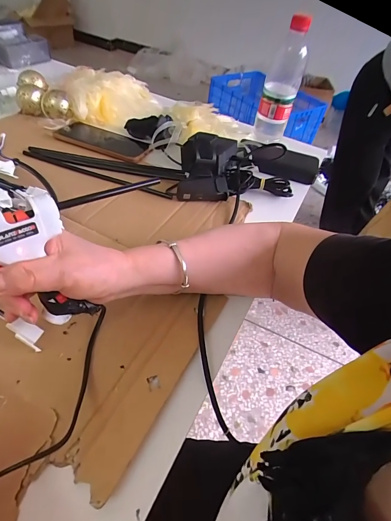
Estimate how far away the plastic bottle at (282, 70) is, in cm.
57.1
